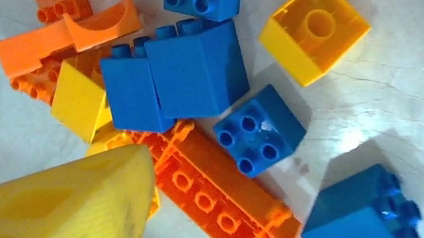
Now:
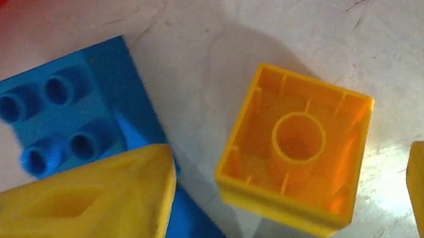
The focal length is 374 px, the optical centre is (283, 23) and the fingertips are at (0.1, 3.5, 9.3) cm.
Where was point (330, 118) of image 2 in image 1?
[342, 26]
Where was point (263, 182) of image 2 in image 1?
[287, 36]
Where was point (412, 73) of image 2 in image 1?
[401, 27]
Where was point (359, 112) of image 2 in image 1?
[359, 30]
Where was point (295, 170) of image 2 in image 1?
[309, 39]
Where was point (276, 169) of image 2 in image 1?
[300, 33]
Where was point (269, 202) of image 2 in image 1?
[289, 47]
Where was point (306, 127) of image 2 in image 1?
[327, 22]
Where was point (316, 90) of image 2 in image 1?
[342, 6]
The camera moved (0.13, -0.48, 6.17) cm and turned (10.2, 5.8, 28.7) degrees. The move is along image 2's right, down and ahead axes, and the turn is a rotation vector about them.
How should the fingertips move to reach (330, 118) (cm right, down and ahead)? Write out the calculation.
Same point in image 1: (342, 26)
Lens distortion: small
Without the rotation = (342, 26) rotated by (-10.2, -5.8, -28.7) degrees = (316, 71)
Parallax in y = 71 - 118 = -47 px
Pixels from centre = 71 - 23 = 48 px
Depth = (focal length * move down - pixels from centre * move ahead) / parallax = (374 * (-0.48) - 48 * 6.17) / (-47) = (-179.52 - 296.16) / (-47) = -475.68 / (-47) = 10.1 cm
Right of the camera = (x - centre x) * depth / focal length = (330 - 283) * 10.1 / 374 = 1.3 cm
Down from the camera = (y - centre y) * depth / focal length = (118 - 23) * 10.1 / 374 = 2.6 cm
Offset = (right, down, depth) - fingertips = (1.3, 2.6, 10.1) - (0.1, 3.5, 9.3) = (1.2, -0.9, 0.8) cm
Would closing now pinch that exact spot? maybe
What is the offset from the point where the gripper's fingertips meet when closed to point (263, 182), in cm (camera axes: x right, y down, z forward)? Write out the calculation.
Same point in image 1: (287, 36)
Lens distortion: small
Without the rotation = (287, 36) rotated by (-10.2, -5.8, -28.7) degrees = (273, 107)
Parallax in y = 107 - 182 = -75 px
Pixels from centre = 107 - 23 = 84 px
Depth = (focal length * move down - pixels from centre * move ahead) / parallax = (374 * (-0.48) - 84 * 6.17) / (-75) = (-179.52 - 518.28) / (-75) = -697.8 / (-75) = 9.3 cm
Right of the camera = (x - centre x) * depth / focal length = (263 - 283) * 9.3 / 374 = -0.5 cm
Down from the camera = (y - centre y) * depth / focal length = (182 - 23) * 9.3 / 374 = 4.0 cm
Offset = (right, down, depth) - fingertips = (-0.5, 4.0, 9.3) - (0.1, 3.5, 9.3) = (-0.6, 0.5, 0.0) cm
Would closing now pinch that exact spot? yes
